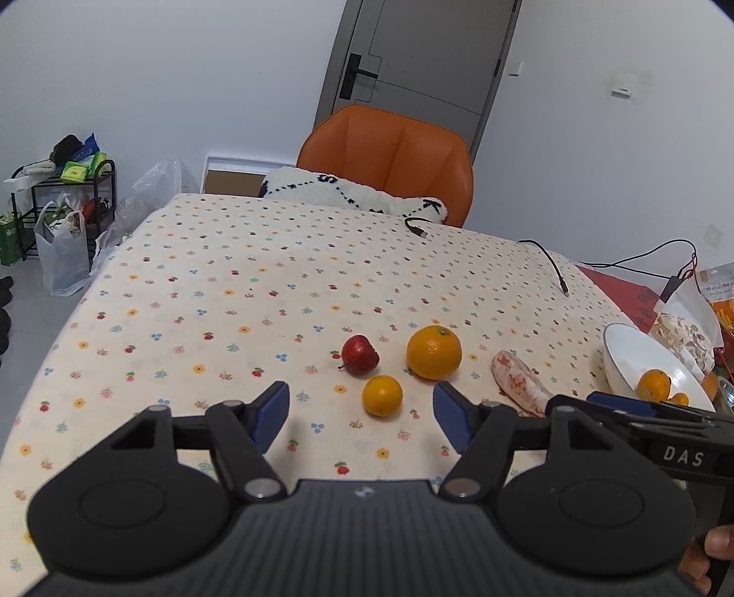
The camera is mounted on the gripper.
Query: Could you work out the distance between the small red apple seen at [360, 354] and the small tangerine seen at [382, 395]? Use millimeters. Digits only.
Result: 34
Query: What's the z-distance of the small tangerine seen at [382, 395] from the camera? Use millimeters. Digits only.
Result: 191
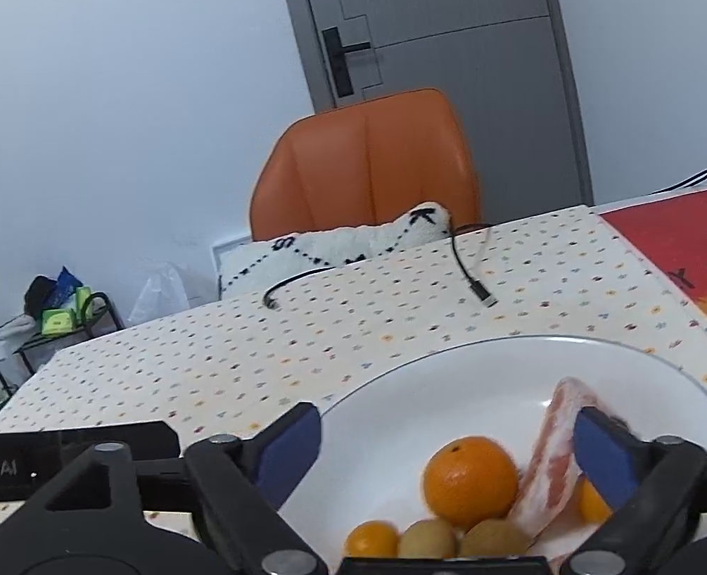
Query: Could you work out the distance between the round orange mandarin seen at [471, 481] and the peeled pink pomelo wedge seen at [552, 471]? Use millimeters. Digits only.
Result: 34
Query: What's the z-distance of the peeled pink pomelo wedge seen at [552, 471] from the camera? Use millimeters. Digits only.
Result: 191
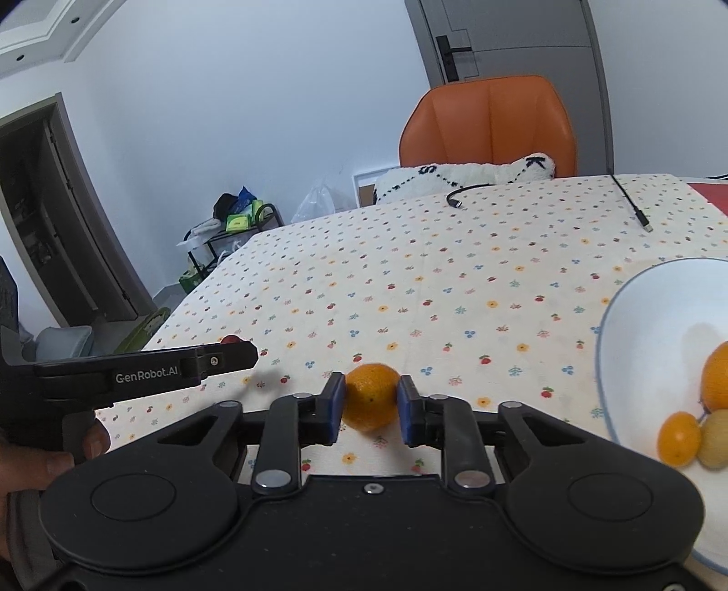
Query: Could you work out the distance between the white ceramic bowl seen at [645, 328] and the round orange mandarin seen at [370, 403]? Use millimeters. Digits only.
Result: 163
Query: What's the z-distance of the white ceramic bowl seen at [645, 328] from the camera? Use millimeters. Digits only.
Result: 151
